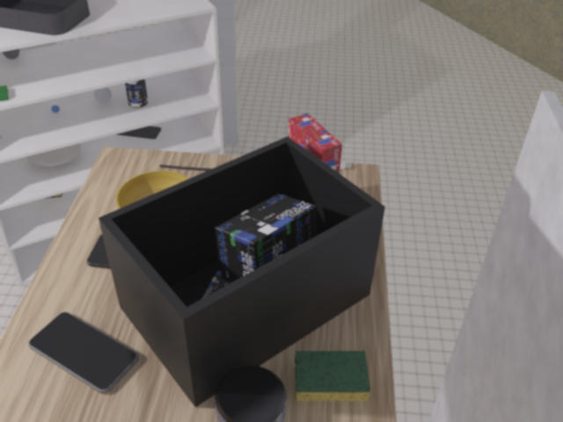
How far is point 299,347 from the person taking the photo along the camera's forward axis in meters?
0.808

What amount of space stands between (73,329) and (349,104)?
2.368 meters

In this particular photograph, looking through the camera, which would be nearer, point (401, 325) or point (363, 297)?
point (363, 297)

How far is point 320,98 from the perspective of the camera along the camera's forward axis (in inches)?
119.33

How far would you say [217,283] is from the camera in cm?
85.4

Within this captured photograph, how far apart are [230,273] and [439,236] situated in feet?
5.382

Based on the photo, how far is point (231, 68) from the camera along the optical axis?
245.7 centimetres

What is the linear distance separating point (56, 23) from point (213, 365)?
4.069 ft

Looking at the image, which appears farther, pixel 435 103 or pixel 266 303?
pixel 435 103

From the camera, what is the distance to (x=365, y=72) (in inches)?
127.66

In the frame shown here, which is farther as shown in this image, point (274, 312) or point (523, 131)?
point (523, 131)

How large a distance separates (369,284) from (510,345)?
384mm

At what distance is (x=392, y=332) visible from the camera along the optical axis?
1.930 metres

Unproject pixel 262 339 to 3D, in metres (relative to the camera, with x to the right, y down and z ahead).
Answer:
(-0.024, 0.161, 0.753)

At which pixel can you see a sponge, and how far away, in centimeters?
(332, 375), 74.6 centimeters

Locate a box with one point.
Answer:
(263, 235)

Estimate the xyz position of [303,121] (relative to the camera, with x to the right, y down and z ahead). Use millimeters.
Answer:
(34, -136, 919)

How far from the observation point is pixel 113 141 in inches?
83.21

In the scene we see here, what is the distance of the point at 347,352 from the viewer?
0.772 metres
